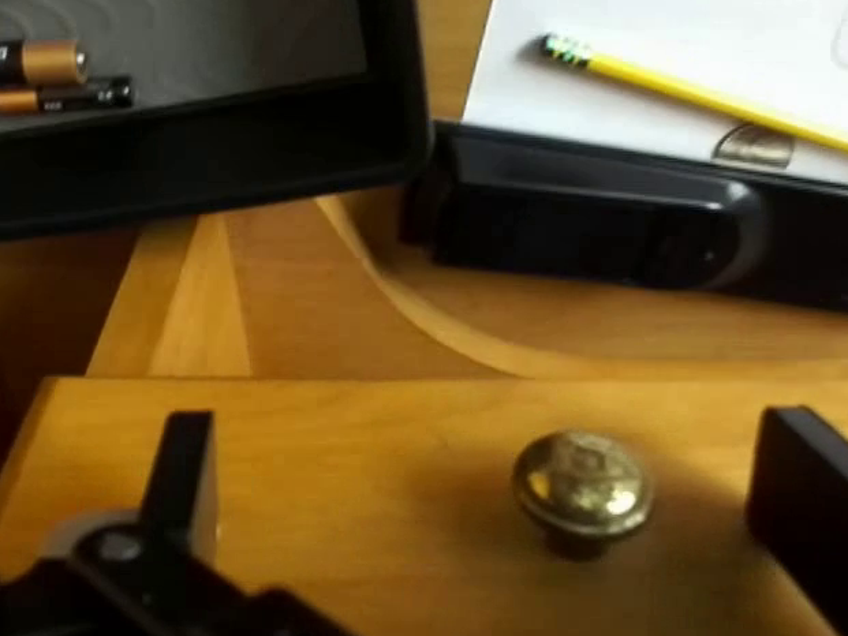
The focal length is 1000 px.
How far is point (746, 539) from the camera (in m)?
0.163
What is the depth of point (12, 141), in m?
0.316
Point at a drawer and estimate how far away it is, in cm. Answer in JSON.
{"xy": [348, 470], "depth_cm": 18.0}
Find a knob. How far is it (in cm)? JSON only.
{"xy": [582, 487], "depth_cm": 15.9}
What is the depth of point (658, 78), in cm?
31.0
